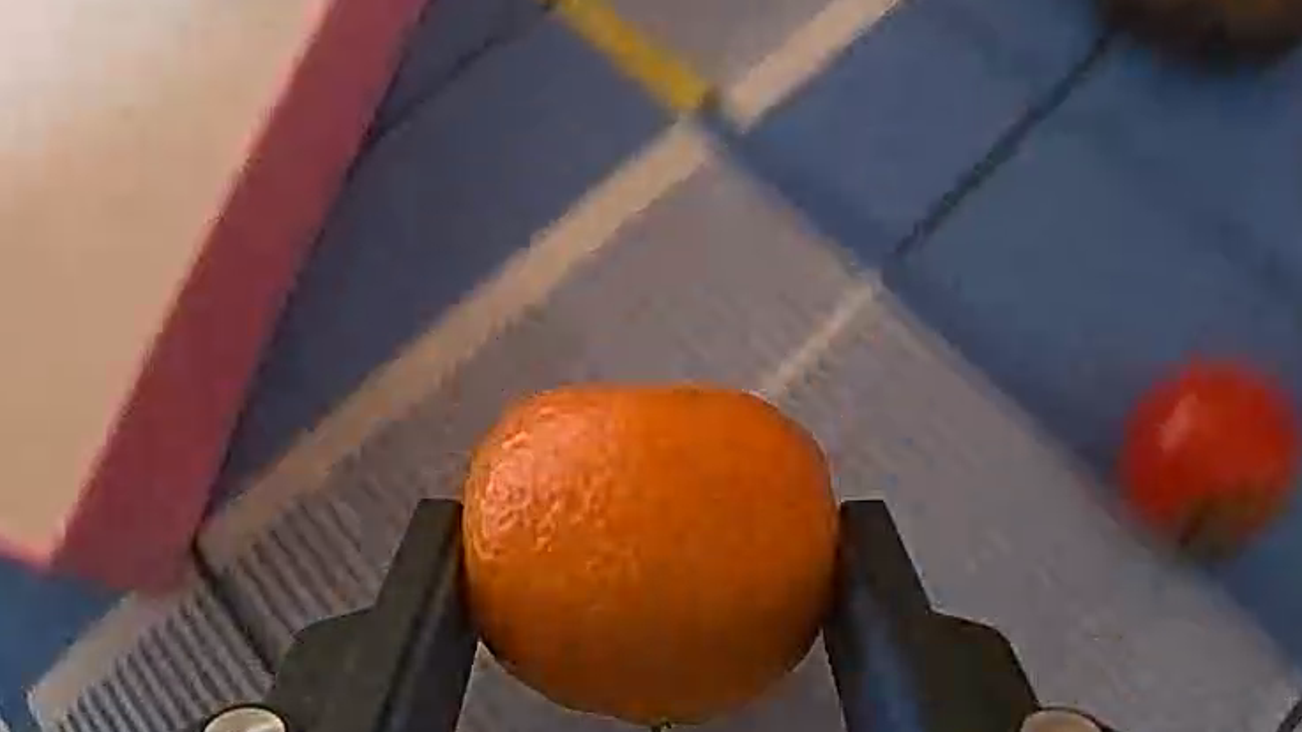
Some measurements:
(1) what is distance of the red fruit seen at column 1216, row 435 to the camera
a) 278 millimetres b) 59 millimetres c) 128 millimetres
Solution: c
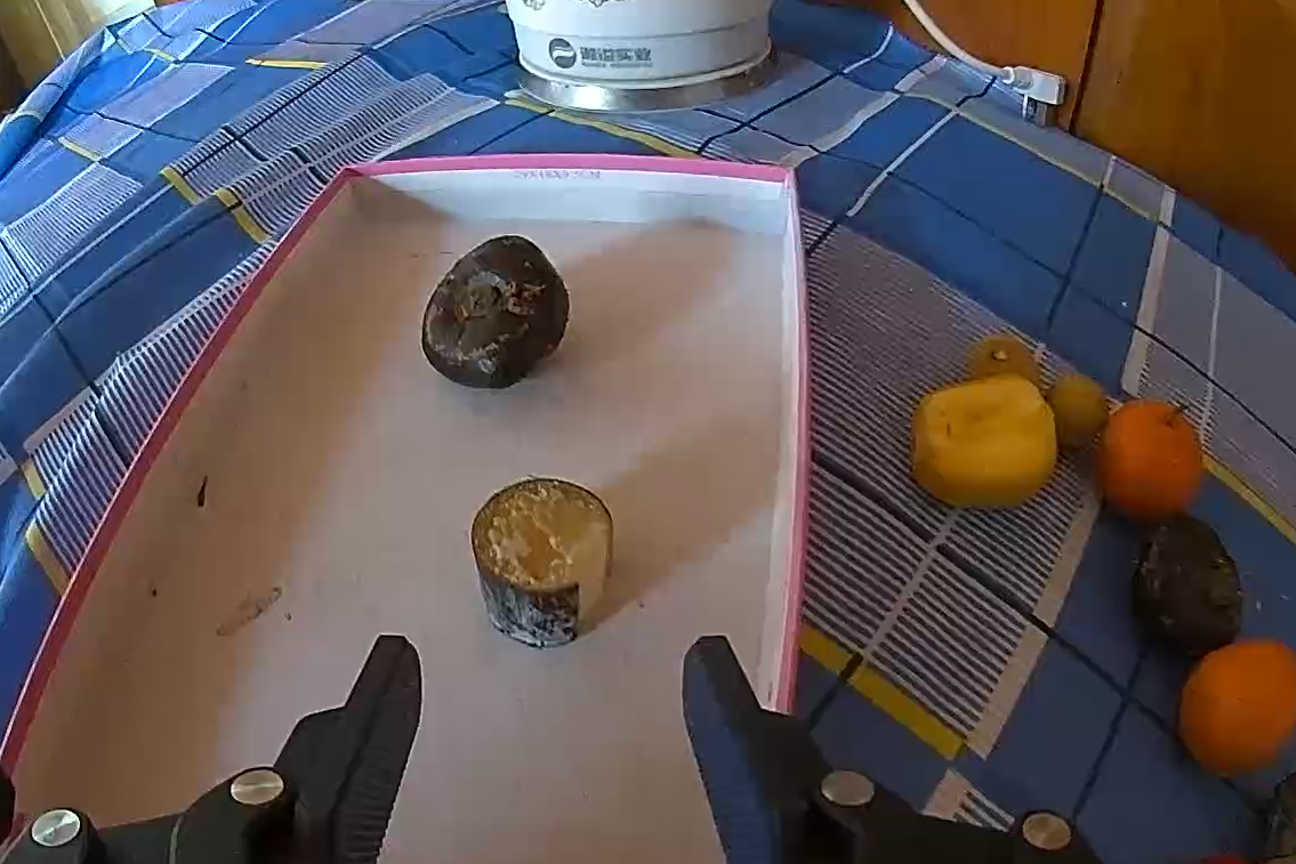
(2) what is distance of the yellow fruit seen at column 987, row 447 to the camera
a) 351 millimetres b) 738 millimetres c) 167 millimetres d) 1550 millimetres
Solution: c
